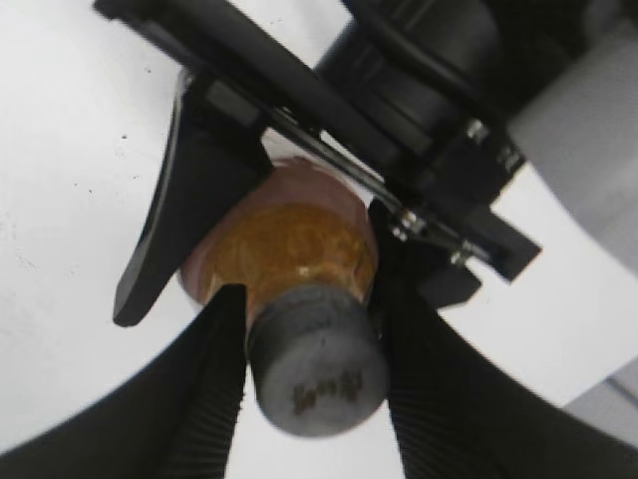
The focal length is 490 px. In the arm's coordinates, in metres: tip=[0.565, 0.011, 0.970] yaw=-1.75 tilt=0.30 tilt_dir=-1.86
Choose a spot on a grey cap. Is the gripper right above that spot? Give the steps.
Grey cap: pixel (317, 374)
Where the gripper would land: (316, 323)
Gap right in the picture ≈ -0.007 m
Gap up in the picture ≈ 0.007 m, ignoring height (the point only appears below the landing spot because of the viewpoint)
Picture right, in the arm's axes = (cos(yaw), sin(yaw)) = (cos(-1.75), sin(-1.75)) = (-0.178, -0.984)
Picture up, in the arm's axes = (-sin(yaw), cos(yaw)) = (0.984, -0.178)
Move = gap right * picture right + gap up * picture up = -0.007 * (-0.178, -0.984) + 0.007 * (0.984, -0.178) = (0.008, 0.006) m
Target = tip + move = (0.565, 0.011) + (0.008, 0.006) = (0.573, 0.017) m
Length of the move = sqrt(0.008^2 + 0.006^2) = 0.010 m
Lined up (within 0.02 m)? 0.010 < 0.02, so yes
